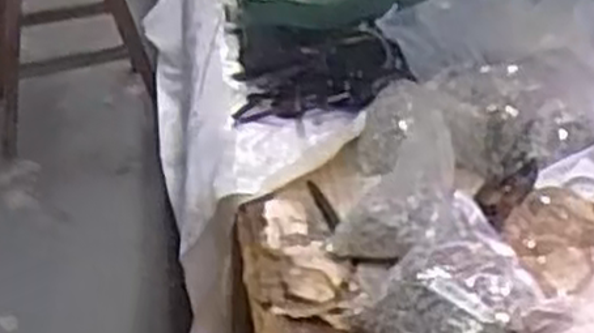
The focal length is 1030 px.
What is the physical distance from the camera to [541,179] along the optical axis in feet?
2.495

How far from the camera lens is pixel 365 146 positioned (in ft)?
2.618

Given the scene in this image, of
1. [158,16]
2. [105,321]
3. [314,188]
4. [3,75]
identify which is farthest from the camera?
[3,75]

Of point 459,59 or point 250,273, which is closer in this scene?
point 250,273

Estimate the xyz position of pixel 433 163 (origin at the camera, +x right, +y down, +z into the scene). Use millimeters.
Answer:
(94, -2, 713)

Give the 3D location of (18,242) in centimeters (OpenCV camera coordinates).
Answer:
(-55.9, 15.3, 204.3)

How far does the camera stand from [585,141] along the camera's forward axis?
788 millimetres

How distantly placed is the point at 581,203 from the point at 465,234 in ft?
0.443

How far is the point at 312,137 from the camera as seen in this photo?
83.8 cm

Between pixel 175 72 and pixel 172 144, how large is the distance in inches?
4.30

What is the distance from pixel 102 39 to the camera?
2.533 meters

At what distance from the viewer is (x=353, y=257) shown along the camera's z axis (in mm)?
699

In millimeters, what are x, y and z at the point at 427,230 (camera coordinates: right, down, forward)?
(80, 40, 643)

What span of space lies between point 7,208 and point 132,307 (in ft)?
1.710

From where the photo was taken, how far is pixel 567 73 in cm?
81.4

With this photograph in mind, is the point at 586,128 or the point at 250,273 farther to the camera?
the point at 586,128

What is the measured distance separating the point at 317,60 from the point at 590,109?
238mm

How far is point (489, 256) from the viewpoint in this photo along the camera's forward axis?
0.637 meters

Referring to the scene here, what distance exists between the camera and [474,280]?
61.2cm

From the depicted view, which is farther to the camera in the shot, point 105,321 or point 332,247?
point 105,321

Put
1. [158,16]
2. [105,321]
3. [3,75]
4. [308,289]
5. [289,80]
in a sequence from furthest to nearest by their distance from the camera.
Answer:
[3,75] > [105,321] > [158,16] > [289,80] > [308,289]

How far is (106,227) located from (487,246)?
145.3cm

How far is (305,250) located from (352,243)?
3.9 cm
